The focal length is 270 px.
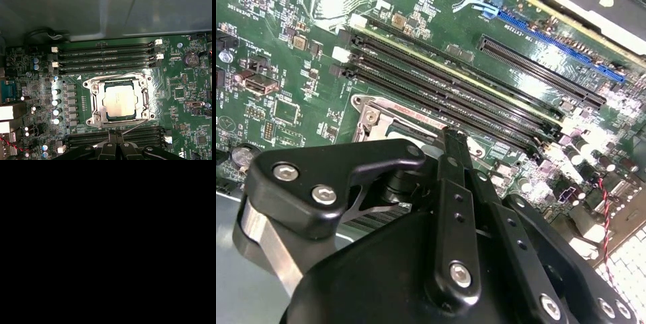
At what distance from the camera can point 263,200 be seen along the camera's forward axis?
0.070 metres

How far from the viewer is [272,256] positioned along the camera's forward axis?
73 millimetres

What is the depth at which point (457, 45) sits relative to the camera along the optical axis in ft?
0.536

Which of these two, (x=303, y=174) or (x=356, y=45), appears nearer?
(x=303, y=174)

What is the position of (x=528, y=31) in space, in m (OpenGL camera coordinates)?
(0.059, 0.076, -0.158)

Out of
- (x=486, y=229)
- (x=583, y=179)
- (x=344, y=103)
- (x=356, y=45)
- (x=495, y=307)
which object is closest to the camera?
(x=495, y=307)

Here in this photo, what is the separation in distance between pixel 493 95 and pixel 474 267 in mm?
131

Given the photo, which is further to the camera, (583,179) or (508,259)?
(583,179)

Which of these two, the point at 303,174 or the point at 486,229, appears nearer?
the point at 303,174

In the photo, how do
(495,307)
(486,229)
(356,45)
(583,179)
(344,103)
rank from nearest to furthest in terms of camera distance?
1. (495,307)
2. (486,229)
3. (356,45)
4. (344,103)
5. (583,179)

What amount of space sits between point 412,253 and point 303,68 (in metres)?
0.153

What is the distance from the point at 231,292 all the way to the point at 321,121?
12.3 cm

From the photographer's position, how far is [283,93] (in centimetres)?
18.2

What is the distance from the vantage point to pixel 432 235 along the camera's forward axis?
0.078 m

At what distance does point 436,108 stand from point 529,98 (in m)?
0.062

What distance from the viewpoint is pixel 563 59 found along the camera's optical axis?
0.165 m

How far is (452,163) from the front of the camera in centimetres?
12.4

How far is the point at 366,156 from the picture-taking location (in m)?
0.098

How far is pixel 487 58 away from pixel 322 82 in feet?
0.357

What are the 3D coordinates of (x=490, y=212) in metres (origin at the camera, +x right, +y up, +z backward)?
(0.022, -0.019, -0.099)

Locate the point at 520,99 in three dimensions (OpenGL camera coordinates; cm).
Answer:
(6.0, 4.0, -17.7)

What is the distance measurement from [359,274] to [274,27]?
168 millimetres

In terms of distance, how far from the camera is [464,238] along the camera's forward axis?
0.077 m
